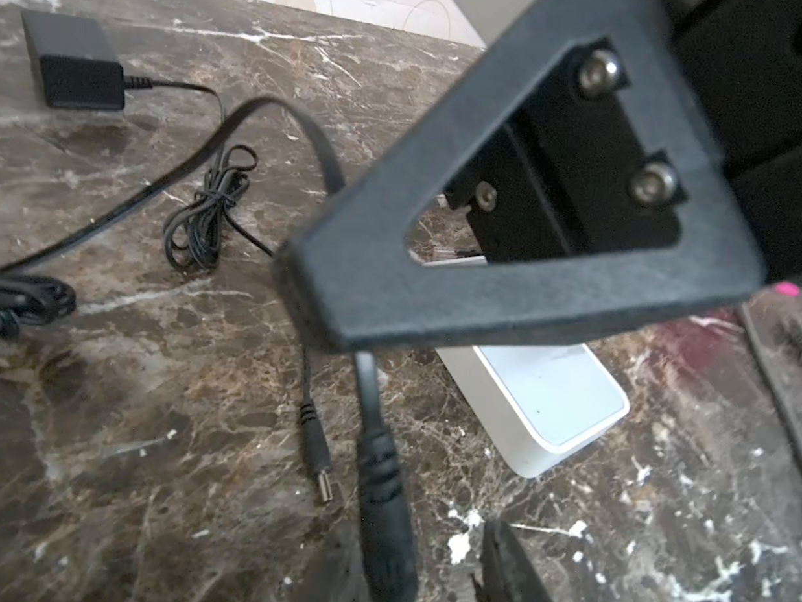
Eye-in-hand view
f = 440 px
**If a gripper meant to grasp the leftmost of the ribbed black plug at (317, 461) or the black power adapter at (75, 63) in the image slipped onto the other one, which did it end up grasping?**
The ribbed black plug

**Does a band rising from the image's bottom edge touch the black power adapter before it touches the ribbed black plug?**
No

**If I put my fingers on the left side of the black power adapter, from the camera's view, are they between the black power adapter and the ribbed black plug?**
No

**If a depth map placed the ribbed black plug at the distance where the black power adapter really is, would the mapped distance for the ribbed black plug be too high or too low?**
Too high

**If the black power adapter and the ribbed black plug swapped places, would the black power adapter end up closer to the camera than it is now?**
Yes

